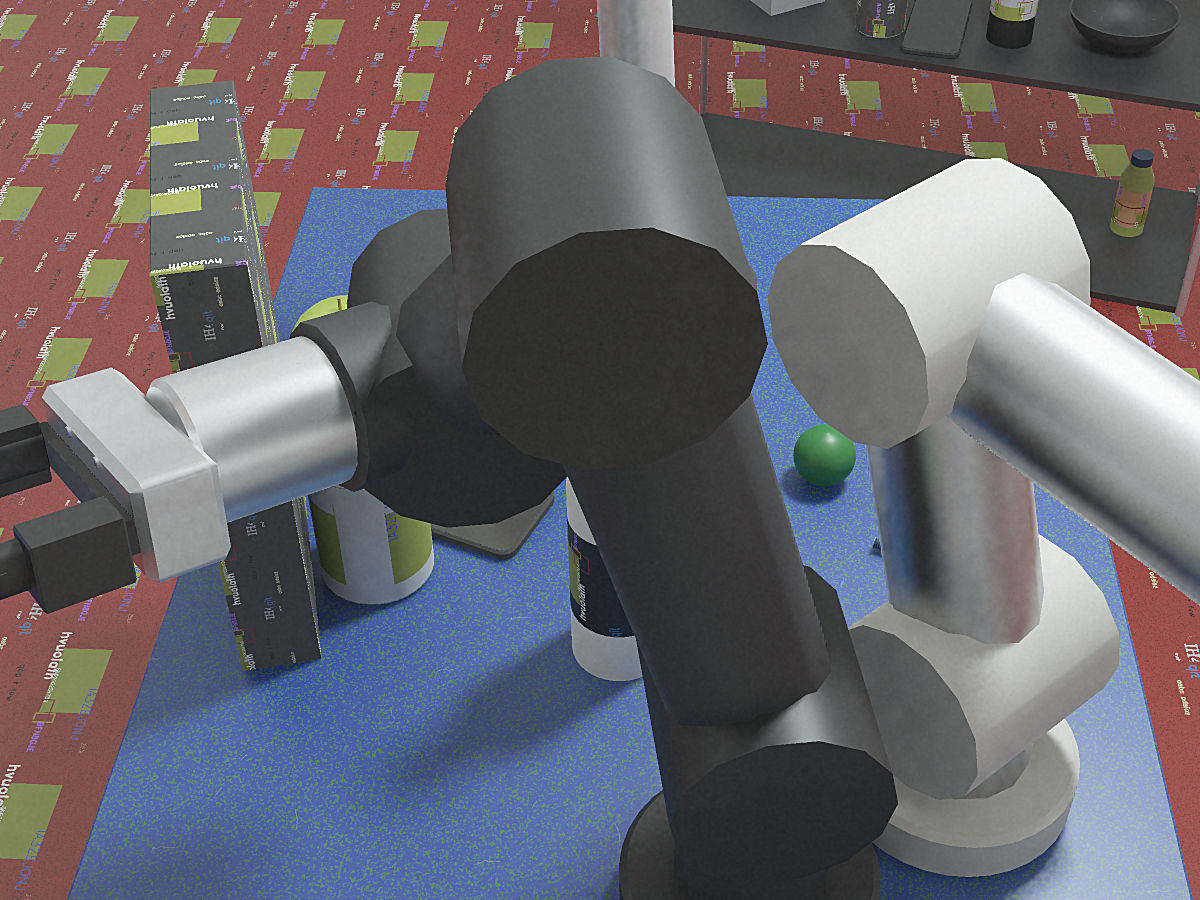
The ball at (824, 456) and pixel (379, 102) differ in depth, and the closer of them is the ball at (824, 456).
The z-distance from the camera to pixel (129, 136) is 2.69 m.
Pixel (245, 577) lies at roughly 0.99 m from the camera.
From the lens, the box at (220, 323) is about 0.87 m away.
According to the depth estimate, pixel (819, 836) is 0.78 m from the camera.
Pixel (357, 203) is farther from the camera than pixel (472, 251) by 0.85 m.
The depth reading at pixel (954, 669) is 0.84 m.
